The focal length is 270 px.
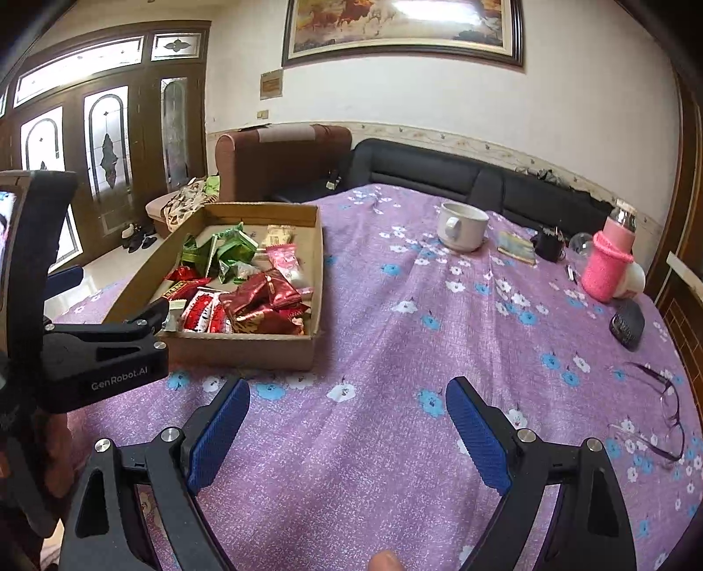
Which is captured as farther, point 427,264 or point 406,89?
point 406,89

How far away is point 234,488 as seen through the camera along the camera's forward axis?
4.88 inches

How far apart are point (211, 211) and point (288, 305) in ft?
0.950

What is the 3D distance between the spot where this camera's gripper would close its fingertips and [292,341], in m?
0.072

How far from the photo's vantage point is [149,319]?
14.0 cm

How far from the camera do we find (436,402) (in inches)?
7.62

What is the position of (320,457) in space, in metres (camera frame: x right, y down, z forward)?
(-0.017, 0.098, 0.151)

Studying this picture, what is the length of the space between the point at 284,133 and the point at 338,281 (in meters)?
1.375

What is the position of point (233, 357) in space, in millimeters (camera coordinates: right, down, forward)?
(-88, 42, 194)

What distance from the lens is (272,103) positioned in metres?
1.931

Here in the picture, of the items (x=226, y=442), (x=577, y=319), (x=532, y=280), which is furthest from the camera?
(x=532, y=280)

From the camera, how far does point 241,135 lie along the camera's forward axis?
1.078 metres

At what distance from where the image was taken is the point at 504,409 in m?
0.185

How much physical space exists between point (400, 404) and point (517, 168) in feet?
5.596

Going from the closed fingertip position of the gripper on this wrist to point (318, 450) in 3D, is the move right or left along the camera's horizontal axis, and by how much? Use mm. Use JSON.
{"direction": "left", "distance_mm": 19}

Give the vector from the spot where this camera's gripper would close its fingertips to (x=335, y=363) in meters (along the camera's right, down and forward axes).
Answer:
(-0.011, 0.013, 0.092)

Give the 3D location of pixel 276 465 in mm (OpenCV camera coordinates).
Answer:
(-44, 101, 142)

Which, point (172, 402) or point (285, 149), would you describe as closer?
point (172, 402)

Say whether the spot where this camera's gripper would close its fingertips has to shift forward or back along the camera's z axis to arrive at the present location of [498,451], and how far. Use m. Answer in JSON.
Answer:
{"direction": "back", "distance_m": 0.065}

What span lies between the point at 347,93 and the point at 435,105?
0.688 meters

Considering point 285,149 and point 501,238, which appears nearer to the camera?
point 501,238

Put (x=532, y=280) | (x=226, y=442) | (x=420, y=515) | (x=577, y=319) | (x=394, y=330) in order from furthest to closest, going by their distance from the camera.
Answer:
(x=532, y=280)
(x=577, y=319)
(x=394, y=330)
(x=420, y=515)
(x=226, y=442)

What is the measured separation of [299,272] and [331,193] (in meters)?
1.367

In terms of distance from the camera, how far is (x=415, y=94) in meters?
1.359

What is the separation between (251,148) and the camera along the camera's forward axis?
1154mm

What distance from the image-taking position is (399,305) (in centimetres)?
28.5

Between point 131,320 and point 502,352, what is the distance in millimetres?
308
